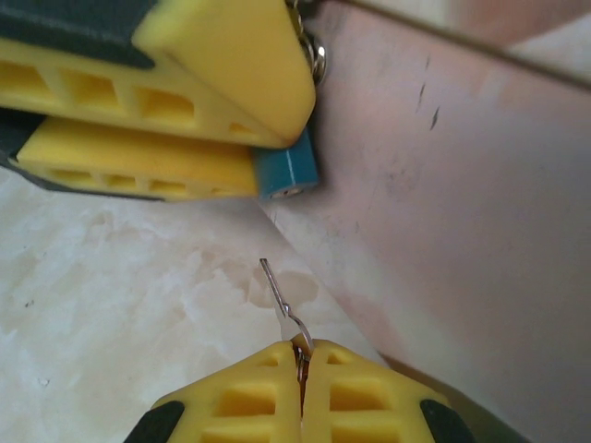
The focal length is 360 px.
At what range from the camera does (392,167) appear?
0.255 ft

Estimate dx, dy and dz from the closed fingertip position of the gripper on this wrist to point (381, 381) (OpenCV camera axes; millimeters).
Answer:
(16, -5, -23)

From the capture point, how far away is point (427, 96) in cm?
6.7

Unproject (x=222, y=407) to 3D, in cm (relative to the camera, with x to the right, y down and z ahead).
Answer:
(-1.4, 3.5, 6.9)

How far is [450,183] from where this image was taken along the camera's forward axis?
0.067 metres

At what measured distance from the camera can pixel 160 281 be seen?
21.0 cm

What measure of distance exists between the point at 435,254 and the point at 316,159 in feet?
0.133

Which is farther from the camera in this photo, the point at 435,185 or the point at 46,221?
the point at 46,221

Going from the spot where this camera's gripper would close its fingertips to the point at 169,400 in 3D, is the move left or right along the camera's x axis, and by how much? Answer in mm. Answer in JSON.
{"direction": "left", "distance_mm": 23}

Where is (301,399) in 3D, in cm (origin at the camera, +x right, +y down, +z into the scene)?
(0.1, 3.3, 6.8)

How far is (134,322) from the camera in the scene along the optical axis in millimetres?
196

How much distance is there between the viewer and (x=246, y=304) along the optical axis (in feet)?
0.626

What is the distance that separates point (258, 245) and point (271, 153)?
0.434 feet

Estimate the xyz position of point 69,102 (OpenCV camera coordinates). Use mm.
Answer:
(-39, -21, 62)

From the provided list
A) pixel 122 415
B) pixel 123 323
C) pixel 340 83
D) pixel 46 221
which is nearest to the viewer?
pixel 340 83

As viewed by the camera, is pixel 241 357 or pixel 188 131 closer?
pixel 188 131

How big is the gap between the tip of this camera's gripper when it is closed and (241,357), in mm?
88

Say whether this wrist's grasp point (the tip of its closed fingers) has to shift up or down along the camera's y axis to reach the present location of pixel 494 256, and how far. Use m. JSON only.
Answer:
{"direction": "up", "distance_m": 0.030}

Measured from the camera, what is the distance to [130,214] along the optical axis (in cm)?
25.2

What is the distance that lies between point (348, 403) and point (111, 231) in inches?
8.73

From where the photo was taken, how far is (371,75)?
7.6 cm

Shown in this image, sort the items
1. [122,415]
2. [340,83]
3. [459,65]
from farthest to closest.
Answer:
[122,415] → [340,83] → [459,65]

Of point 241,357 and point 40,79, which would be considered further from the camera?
point 241,357

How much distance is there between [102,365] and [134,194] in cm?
12.1

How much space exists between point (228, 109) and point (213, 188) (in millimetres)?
43

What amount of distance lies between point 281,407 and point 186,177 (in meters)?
0.060

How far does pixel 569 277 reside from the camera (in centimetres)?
5.5
